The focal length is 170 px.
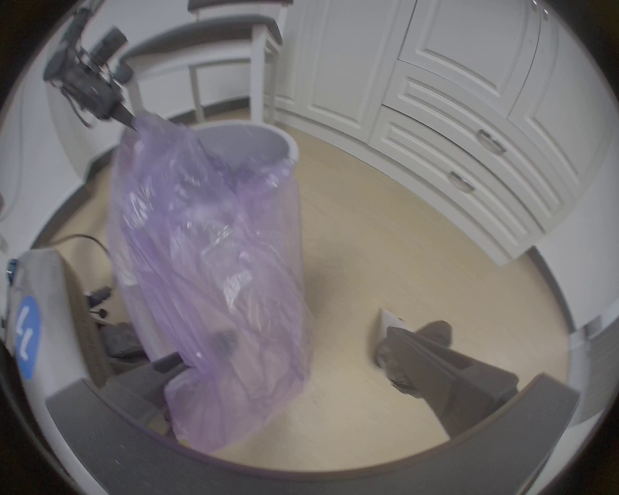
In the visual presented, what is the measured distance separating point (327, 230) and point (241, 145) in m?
0.283

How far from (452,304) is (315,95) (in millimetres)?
970

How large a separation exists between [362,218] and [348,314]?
0.937 ft

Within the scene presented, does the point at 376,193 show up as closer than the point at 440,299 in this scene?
No

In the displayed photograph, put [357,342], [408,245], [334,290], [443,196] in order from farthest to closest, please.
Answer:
1. [443,196]
2. [408,245]
3. [334,290]
4. [357,342]

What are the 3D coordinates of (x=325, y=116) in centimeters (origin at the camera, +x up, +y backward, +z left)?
(61.7, -66.3, -7.5)

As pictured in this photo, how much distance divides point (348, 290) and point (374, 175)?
53.6 centimetres

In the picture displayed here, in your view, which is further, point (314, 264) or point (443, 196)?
point (443, 196)

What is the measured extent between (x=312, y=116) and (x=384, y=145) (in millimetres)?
387

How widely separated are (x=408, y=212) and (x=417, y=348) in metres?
0.596

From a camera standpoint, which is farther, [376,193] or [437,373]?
[376,193]

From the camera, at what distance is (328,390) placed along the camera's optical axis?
23.9 centimetres

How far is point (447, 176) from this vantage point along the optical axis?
1.580 feet

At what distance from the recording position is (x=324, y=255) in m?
0.395

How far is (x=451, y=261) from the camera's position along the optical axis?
449 mm

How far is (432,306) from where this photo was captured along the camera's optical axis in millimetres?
352

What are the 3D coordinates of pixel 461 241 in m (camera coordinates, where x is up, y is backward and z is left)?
(0.026, -0.515, -0.596)

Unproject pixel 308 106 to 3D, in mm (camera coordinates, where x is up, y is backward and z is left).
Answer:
(691, -671, 2)

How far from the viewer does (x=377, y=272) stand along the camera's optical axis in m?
0.387

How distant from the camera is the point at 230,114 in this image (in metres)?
0.883

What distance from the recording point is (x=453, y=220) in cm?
55.8

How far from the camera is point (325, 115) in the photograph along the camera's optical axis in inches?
25.91

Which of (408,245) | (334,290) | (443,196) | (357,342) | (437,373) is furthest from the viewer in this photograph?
(443,196)
